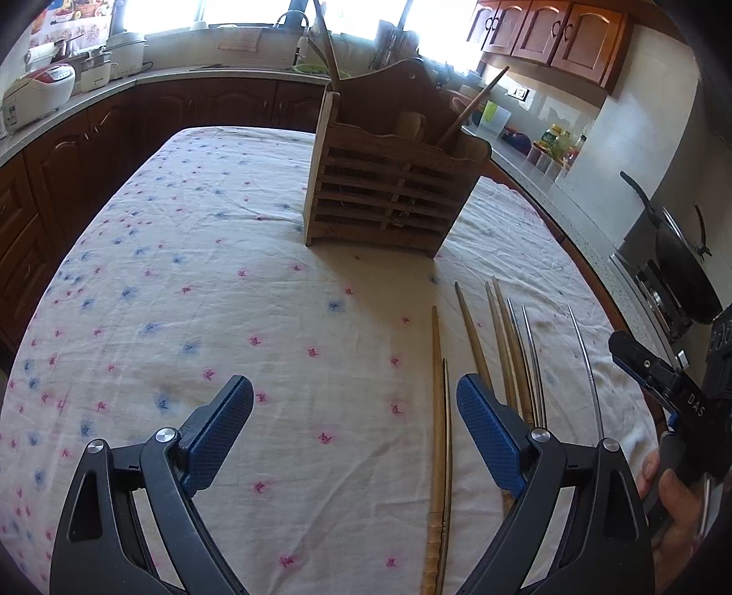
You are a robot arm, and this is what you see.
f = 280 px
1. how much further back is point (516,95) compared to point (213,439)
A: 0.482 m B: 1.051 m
B: 1.051 m
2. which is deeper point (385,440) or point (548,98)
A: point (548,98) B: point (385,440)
A: point (548,98)
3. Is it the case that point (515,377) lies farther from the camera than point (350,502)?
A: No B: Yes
B: Yes
